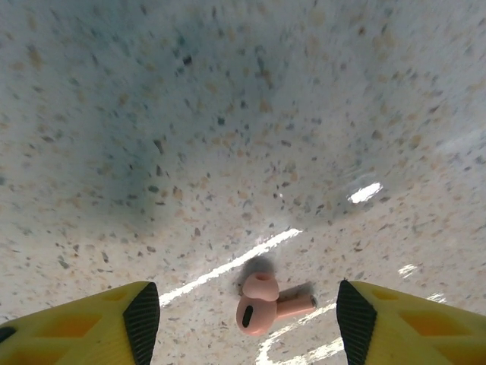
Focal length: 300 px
(1) How would you describe where the pink earbud at <259, 309> is, relative to the fingers, on all three gripper axes in centimetres?
Solution: right 0.4 cm, down 1.8 cm, forward 1.0 cm
